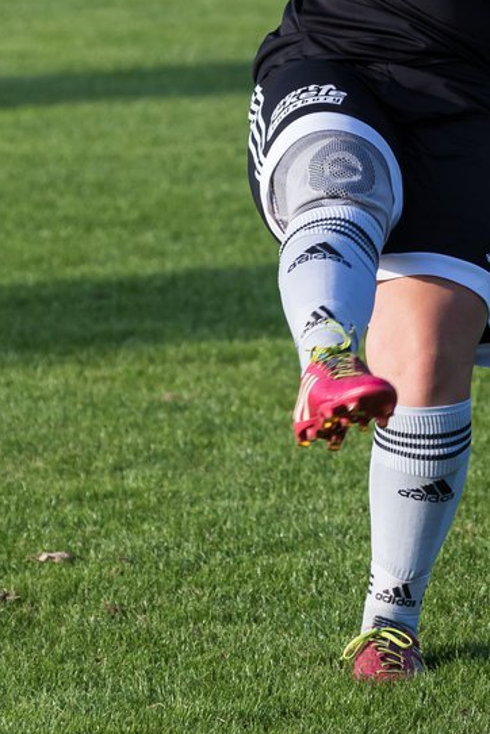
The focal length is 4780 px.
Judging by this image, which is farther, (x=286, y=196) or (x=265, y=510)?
(x=265, y=510)

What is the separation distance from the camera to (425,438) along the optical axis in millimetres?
9833

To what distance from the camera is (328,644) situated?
10.3m

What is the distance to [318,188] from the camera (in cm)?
934

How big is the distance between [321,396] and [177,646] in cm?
193

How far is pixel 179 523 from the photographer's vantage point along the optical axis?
40.0ft

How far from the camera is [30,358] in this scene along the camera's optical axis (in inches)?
636

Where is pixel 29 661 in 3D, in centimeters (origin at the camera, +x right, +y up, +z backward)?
(-45, -62, -1005)

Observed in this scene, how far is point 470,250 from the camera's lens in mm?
9747

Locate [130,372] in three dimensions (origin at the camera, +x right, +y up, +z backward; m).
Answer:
(-0.38, -0.02, -15.71)

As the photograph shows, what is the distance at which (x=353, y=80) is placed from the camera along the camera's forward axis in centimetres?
989

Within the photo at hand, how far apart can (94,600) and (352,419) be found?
2.65 metres

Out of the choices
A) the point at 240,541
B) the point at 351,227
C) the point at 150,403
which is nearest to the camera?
the point at 351,227

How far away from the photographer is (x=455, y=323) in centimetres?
971

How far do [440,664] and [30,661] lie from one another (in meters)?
0.86

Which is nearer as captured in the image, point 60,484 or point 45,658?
point 45,658

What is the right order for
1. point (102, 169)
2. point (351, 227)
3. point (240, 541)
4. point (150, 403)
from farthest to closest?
point (102, 169), point (150, 403), point (240, 541), point (351, 227)

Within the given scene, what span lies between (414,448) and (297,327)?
1.04 metres

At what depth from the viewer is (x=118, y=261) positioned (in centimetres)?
1914

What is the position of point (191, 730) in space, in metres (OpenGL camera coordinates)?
(-0.10, -0.70, -9.19)

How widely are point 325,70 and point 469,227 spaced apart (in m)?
0.46

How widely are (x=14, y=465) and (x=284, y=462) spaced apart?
76 cm

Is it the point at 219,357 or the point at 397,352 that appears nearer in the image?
the point at 397,352
